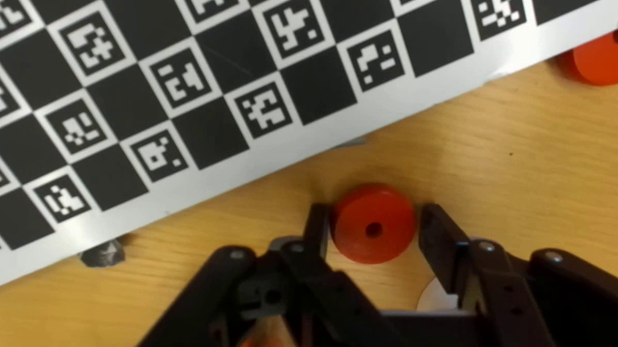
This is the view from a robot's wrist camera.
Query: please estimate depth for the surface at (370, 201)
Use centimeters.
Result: 15.5 centimeters
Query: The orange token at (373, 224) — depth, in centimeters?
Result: 16.4 centimeters
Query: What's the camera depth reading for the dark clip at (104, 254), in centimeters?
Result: 16.0 centimeters
